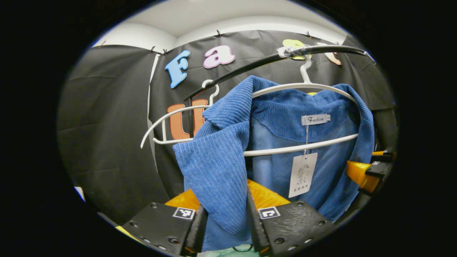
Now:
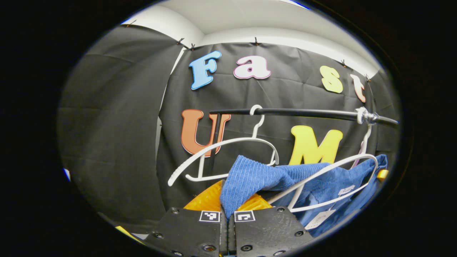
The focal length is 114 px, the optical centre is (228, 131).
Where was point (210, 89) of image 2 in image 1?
[186, 83]
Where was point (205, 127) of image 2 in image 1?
[188, 117]
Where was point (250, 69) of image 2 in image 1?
[216, 58]
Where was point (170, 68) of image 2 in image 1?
[149, 75]
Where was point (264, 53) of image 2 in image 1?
[227, 41]
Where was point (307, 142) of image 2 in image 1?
hidden
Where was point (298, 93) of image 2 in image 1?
[265, 67]
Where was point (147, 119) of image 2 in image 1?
[139, 123]
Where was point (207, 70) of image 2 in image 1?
[180, 68]
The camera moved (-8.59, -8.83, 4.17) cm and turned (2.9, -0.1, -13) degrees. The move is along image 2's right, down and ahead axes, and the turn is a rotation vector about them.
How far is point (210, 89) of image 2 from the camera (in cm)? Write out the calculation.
Match in image 1: (186, 83)
Lens distortion: too large to triangulate
Estimated depth ≈ 62.7 cm
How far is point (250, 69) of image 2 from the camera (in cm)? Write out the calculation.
Match in image 1: (216, 58)
Lens distortion: too large to triangulate
Estimated depth ≈ 58.9 cm
